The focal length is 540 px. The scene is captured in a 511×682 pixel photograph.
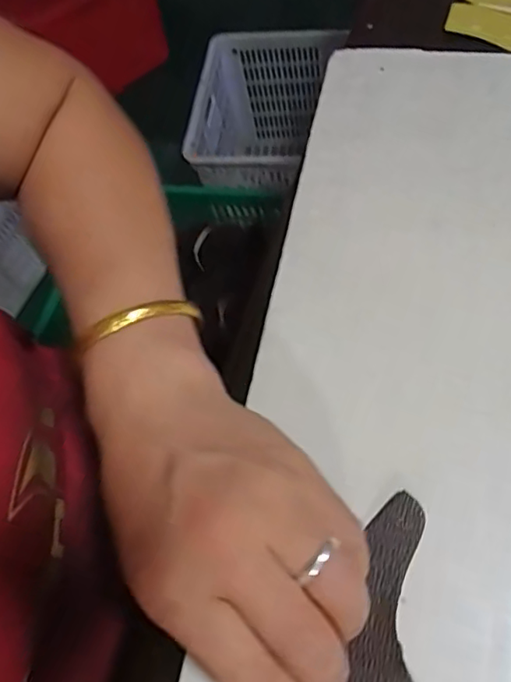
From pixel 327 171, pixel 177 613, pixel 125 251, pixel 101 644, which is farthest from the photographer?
pixel 327 171

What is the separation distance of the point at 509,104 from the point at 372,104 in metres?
0.102

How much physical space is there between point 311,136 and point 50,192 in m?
0.184

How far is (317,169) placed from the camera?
0.360 m

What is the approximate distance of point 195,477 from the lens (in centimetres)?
20.3

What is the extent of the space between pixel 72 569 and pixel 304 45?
127.5 cm

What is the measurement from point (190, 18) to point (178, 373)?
185.8 centimetres

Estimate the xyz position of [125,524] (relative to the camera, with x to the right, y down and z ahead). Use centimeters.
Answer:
(-4.5, 6.6, 20.9)

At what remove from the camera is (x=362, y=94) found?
0.396 metres

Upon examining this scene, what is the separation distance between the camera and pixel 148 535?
198 millimetres

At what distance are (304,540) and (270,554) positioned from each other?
13 millimetres

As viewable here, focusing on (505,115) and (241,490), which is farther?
(505,115)

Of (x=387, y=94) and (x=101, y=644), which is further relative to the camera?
(x=387, y=94)

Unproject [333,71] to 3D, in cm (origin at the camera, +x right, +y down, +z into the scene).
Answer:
(6.4, -21.6, 42.0)

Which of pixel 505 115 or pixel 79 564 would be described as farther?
pixel 505 115

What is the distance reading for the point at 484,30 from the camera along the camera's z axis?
1.351 feet

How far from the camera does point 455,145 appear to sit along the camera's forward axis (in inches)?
14.28

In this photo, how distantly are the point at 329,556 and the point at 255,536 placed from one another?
2.7 centimetres

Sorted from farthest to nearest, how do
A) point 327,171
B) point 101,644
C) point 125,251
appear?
point 327,171 > point 101,644 > point 125,251

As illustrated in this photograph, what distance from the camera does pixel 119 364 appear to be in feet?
0.791

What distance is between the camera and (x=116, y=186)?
29.5 cm

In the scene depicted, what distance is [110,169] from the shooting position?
0.297 metres

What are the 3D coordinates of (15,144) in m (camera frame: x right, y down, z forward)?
(-0.112, -0.095, 0.280)
